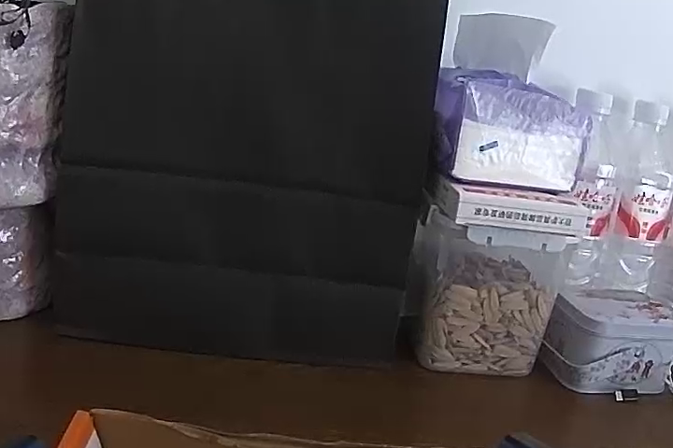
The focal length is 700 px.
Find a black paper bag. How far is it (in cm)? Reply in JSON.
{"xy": [253, 57], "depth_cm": 45.3}
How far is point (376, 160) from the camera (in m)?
0.47
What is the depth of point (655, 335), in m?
0.50
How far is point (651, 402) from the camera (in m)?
0.50
